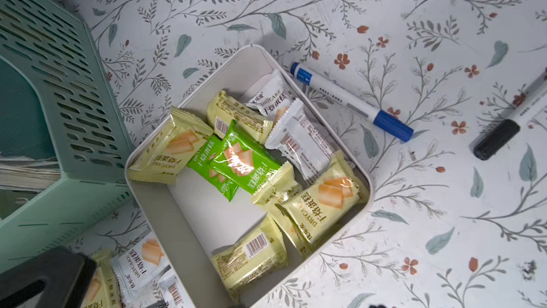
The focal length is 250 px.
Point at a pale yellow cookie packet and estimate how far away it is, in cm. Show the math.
Pixel: (258, 255)
Edges: (221, 278), (282, 236)
Size in the image = √((282 - 221)² + (278 - 236)²) = 74 px
True size ≈ 7.3 cm
Depth = focal length · true size / size in the image = 250 · 7.3 / 74 = 24.7 cm
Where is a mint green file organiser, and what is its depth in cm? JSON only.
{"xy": [39, 105], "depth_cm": 24.4}
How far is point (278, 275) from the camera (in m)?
0.255
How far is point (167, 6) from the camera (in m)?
0.341
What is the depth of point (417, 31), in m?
0.266
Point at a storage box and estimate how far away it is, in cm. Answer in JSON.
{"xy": [198, 223], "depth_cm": 28.7}
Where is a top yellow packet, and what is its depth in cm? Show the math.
Pixel: (183, 134)
Edges: (148, 181), (195, 115)
Size in the image = √((195 - 148)² + (181 - 115)²) = 81 px
True size ≈ 8.5 cm
Depth = focal length · true size / size in the image = 250 · 8.5 / 81 = 26.2 cm
